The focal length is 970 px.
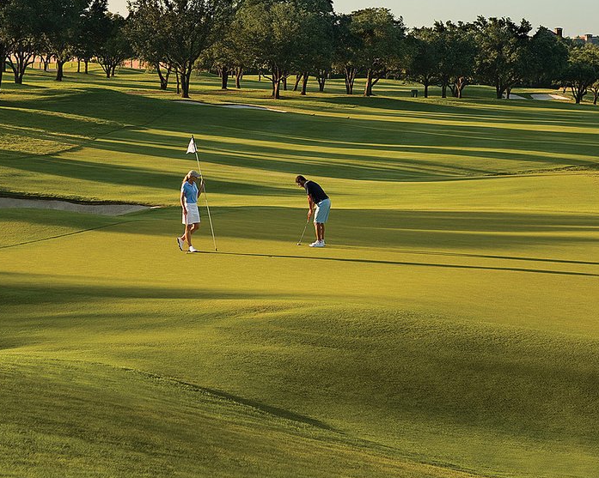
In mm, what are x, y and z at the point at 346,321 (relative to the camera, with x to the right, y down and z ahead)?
(752, 1315, 15470)

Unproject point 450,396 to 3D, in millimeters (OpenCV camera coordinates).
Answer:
(2090, 2187, 13468)

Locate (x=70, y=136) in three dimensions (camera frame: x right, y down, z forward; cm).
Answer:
(-1692, -757, 7128)

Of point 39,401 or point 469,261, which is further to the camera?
point 469,261

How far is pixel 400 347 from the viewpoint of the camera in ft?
47.8

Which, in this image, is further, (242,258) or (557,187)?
(557,187)

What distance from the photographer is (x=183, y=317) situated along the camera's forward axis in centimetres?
1615

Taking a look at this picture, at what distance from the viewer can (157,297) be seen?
17.8 meters

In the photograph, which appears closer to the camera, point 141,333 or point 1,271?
point 141,333

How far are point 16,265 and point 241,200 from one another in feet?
79.1

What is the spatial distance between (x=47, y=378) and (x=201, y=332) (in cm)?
413

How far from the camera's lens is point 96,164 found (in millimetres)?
57222

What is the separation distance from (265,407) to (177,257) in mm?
11315

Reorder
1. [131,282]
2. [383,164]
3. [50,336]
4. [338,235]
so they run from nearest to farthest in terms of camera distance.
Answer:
1. [50,336]
2. [131,282]
3. [338,235]
4. [383,164]

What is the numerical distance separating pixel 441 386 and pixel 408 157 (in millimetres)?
57843

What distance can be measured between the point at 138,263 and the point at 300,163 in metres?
43.4

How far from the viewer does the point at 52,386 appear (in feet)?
35.5

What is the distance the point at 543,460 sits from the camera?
1187cm

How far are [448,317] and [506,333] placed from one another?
3.70 ft

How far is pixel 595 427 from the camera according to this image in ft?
42.7

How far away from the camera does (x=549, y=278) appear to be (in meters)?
20.9

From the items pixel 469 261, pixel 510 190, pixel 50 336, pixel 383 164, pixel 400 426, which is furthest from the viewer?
pixel 383 164

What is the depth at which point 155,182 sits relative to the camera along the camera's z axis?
164ft
